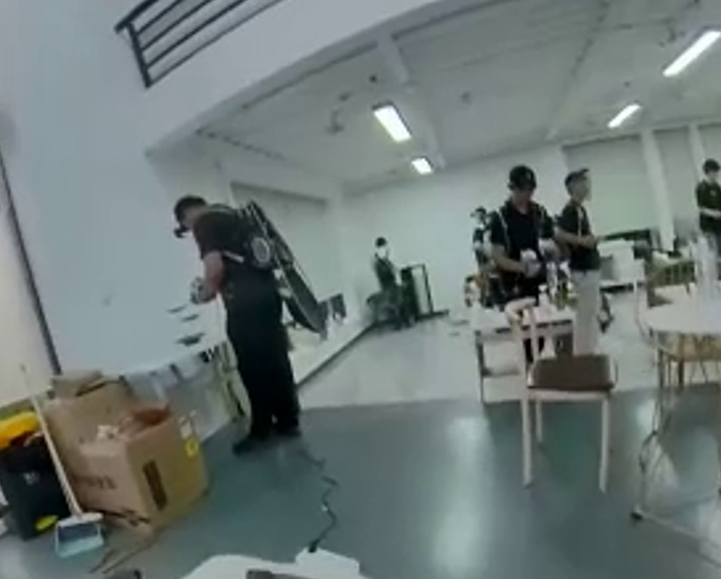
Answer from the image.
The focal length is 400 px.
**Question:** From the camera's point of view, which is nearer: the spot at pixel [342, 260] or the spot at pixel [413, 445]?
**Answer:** the spot at pixel [413, 445]

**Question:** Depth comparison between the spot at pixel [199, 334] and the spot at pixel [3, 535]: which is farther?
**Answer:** the spot at pixel [199, 334]

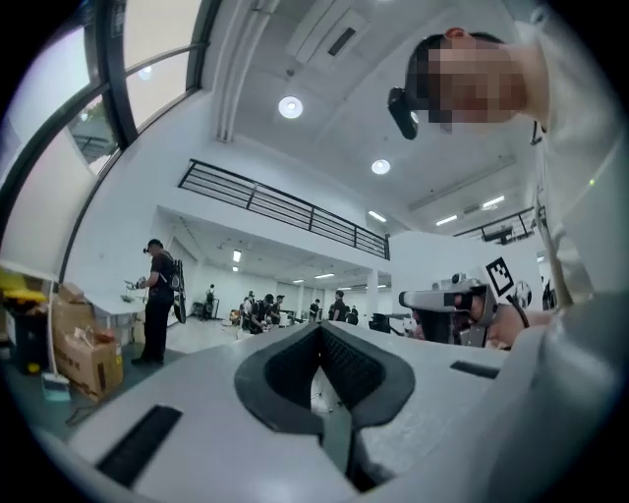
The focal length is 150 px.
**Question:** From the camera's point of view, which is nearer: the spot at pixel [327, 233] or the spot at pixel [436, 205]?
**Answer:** the spot at pixel [327, 233]

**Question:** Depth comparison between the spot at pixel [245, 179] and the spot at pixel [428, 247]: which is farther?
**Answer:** the spot at pixel [428, 247]

